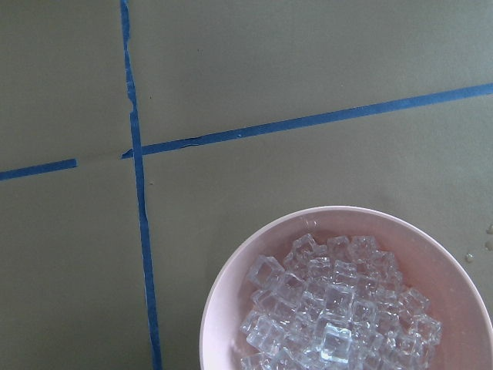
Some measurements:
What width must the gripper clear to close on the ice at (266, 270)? About 2.6 centimetres
